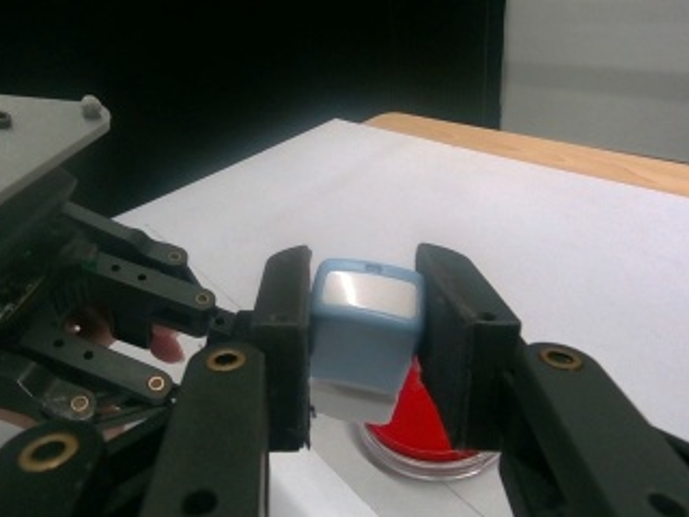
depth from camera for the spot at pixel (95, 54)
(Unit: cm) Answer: The camera is 61.6 centimeters from the spot at pixel (95, 54).
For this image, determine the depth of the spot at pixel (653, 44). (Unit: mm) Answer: The camera is 1385 millimeters from the spot at pixel (653, 44).
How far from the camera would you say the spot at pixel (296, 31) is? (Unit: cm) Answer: Approximately 86.0 centimeters.
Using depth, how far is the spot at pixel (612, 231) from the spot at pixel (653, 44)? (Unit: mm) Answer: 1391 millimeters
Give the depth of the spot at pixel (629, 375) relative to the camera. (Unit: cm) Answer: About 24.1 centimeters from the camera.
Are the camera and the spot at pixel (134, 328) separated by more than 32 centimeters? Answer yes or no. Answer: No
